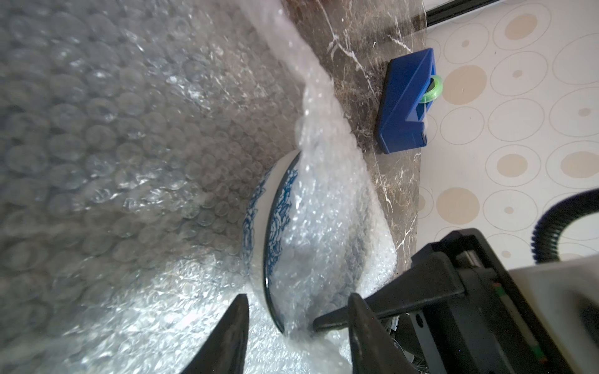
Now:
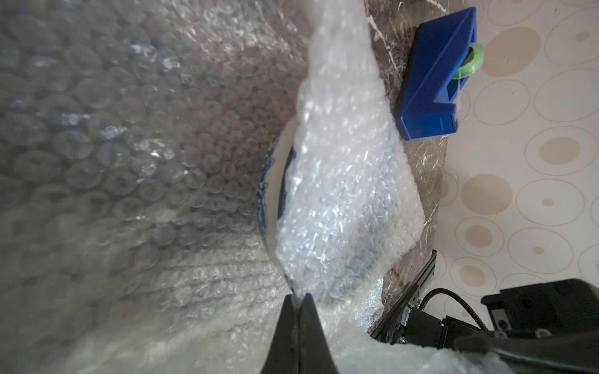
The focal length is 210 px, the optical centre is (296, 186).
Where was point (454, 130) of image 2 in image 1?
[424, 144]
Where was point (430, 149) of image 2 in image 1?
[406, 164]
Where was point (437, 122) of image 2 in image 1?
[410, 137]
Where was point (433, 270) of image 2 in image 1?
hidden
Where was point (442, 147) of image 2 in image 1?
[416, 163]
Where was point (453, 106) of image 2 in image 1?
[422, 123]
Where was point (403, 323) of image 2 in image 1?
[394, 328]
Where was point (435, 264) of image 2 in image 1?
hidden
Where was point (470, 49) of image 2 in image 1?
[431, 79]
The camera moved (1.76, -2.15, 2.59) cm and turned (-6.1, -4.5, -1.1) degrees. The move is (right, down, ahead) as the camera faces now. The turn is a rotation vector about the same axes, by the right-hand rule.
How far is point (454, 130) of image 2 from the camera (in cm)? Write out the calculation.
Same point in image 1: (424, 144)
Lens distortion: small
With the camera's turn undone = (424, 144) rotated by (6.1, 4.5, 1.1) degrees = (453, 120)
Shift in y = 120 - 130 = -10 px
Pixels from centre = 120 - 186 = -66 px
Depth = (focal length * move down - pixels from centre * move ahead) / shift = (210 * (-2.15) - (-66) * 2.59) / (-10) = (-451.5 - (-170.94)) / (-10) = -280.56 / (-10) = 28.1 cm
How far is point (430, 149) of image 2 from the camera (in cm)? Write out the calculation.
Same point in image 1: (406, 164)
Lens distortion: small
With the camera's turn undone = (406, 164) rotated by (6.1, 4.5, 1.1) degrees = (431, 142)
Shift in y = 142 - 149 = -7 px, too small to triangulate
Depth ~ 45.2 cm
